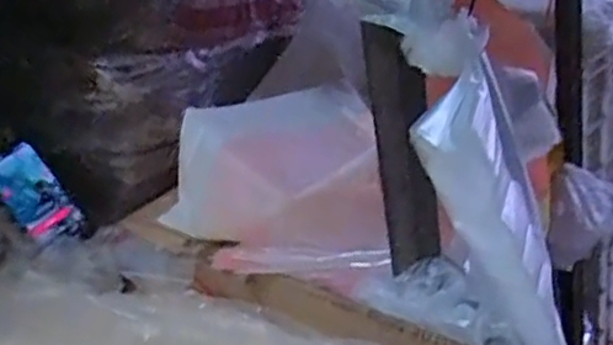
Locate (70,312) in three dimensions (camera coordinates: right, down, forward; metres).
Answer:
(-0.243, 0.144, 0.793)

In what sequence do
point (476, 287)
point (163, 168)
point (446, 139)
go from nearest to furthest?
point (446, 139), point (476, 287), point (163, 168)

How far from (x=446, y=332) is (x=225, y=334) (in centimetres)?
24.3

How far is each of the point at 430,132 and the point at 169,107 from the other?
562 millimetres

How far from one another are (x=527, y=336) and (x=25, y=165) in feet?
2.309

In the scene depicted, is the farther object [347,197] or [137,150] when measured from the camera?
[137,150]

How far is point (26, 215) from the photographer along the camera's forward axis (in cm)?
99.4

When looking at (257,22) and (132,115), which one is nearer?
(132,115)

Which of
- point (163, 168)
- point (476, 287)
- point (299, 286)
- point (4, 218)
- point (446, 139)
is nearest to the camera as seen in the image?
point (446, 139)

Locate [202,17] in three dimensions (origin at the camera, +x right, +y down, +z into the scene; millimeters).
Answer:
(-149, -223, 1068)

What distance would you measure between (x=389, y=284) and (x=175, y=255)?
0.313 m

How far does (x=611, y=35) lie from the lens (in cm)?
110.6

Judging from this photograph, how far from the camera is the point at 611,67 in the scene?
1138 millimetres

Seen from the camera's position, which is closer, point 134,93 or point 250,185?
point 250,185

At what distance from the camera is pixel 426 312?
655 millimetres

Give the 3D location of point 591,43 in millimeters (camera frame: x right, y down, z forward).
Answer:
(433, -196, 1076)

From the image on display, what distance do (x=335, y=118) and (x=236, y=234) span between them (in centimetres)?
19.3

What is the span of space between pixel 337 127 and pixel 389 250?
22.8 centimetres

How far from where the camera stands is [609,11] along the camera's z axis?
1.128 m

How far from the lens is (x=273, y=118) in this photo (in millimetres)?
913

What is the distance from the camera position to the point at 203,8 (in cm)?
104.9

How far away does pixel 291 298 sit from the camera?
0.754 meters

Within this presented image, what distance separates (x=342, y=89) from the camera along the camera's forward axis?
36.59 inches
